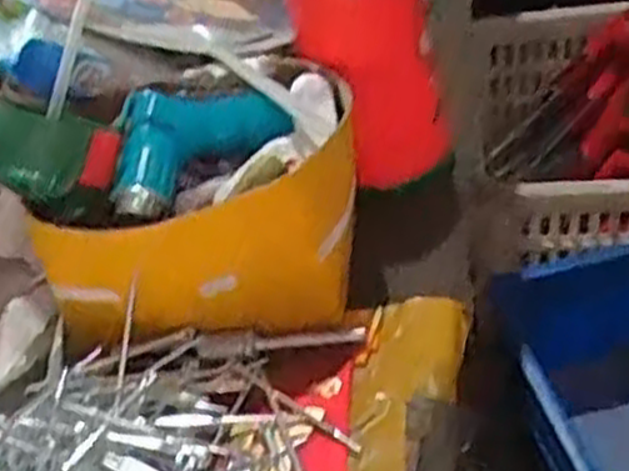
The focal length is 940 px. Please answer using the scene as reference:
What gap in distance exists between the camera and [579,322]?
1041 millimetres

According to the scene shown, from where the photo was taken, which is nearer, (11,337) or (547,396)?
(11,337)

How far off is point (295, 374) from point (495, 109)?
1278 mm

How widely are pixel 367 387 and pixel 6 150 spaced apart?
0.216 meters

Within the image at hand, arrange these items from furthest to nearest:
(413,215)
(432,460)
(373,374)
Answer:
(413,215) > (373,374) > (432,460)

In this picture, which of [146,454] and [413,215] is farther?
[413,215]

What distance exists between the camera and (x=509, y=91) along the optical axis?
164.5 cm

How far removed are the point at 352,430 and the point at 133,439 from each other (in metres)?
0.102

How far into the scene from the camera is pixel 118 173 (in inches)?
19.53

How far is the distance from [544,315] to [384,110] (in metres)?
0.515

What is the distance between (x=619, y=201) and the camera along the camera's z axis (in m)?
1.077

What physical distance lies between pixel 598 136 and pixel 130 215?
3.187 ft

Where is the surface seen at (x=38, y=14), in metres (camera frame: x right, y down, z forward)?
(-0.160, -0.128, 0.539)

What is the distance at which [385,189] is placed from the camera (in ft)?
1.994

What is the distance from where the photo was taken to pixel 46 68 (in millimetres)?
511

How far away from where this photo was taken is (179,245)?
1.532ft

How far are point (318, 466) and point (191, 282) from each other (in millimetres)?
115

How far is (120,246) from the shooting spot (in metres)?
0.470

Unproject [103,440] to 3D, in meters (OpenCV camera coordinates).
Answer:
(-0.097, 0.094, 0.433)

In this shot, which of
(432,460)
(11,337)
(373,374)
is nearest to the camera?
(432,460)

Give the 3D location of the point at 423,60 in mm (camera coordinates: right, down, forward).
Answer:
(64, -103, 553)

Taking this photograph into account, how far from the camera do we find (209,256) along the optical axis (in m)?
0.471

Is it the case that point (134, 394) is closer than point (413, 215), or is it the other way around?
point (134, 394)
